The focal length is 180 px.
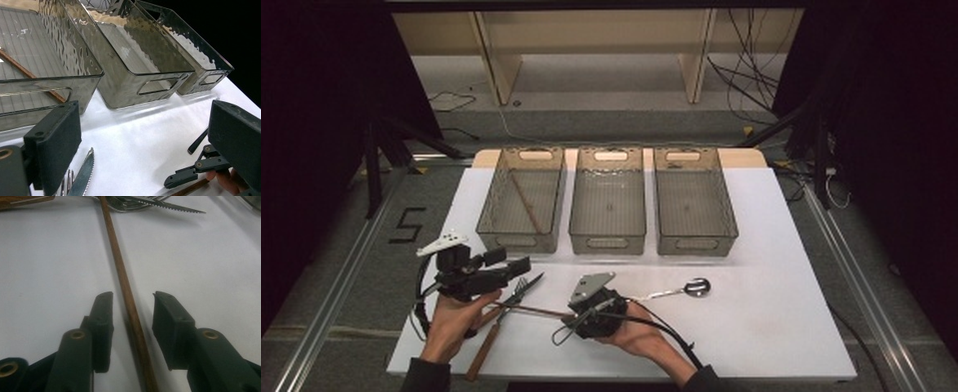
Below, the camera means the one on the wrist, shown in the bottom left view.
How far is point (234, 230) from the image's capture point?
156 millimetres

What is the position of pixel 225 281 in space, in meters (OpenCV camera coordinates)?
(0.067, -0.009, 0.131)

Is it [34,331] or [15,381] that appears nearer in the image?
[15,381]

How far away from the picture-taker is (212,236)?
0.15 meters

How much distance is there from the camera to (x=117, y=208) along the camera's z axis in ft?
0.53

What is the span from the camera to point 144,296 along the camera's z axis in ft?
0.40

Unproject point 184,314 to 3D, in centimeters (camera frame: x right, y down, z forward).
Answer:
(2.2, 0.9, 7.5)

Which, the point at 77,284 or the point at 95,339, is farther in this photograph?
the point at 77,284

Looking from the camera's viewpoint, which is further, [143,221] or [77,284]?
[143,221]

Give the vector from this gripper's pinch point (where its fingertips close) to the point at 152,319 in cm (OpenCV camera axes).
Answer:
(1.3, 0.9, -0.2)

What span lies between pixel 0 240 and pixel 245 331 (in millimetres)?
195

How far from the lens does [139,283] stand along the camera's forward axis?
0.418 feet

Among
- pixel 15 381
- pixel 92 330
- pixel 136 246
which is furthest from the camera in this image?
pixel 136 246

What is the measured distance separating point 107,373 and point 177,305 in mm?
55

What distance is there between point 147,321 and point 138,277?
0.03 m

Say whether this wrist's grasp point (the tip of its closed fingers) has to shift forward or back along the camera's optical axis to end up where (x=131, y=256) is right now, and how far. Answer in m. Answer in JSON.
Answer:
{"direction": "forward", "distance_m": 0.026}

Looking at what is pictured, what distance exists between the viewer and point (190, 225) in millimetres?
157

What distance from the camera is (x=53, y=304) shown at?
4.61 inches

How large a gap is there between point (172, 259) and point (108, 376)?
0.10 meters

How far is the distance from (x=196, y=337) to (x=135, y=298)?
5.9 centimetres

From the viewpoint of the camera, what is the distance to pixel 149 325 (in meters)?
0.11

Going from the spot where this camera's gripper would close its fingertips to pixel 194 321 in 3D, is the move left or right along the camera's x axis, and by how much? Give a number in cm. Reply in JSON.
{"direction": "right", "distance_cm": 2.4}

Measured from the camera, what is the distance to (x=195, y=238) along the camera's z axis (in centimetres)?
15.0

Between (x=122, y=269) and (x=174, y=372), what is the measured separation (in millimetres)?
74

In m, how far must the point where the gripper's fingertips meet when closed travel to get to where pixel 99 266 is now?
0.04

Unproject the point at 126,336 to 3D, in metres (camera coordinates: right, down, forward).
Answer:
(-0.002, 0.026, 0.109)

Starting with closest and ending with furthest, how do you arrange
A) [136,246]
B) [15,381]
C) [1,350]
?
[15,381], [1,350], [136,246]
